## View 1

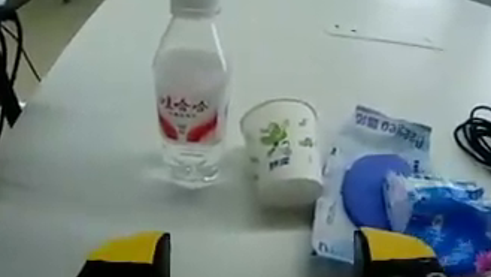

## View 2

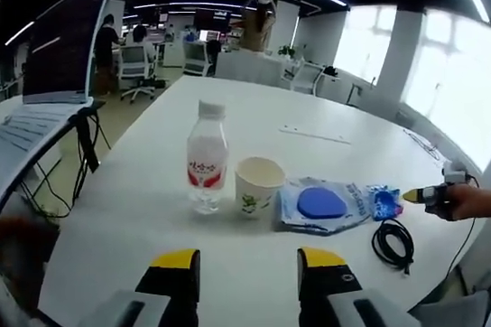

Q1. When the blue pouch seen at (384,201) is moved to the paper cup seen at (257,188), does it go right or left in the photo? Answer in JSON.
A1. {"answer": "left"}

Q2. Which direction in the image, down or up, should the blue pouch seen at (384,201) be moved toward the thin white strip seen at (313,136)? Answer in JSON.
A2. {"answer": "up"}

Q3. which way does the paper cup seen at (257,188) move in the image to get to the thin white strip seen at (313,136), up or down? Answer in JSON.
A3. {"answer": "up"}

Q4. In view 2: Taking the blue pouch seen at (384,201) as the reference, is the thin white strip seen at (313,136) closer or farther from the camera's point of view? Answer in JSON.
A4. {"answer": "farther"}

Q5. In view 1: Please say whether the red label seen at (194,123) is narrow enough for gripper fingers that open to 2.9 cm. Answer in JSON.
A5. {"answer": false}

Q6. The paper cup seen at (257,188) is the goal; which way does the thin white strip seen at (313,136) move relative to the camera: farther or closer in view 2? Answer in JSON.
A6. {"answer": "closer"}

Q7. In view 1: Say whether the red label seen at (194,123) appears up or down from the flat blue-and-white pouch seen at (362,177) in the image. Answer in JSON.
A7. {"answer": "up"}

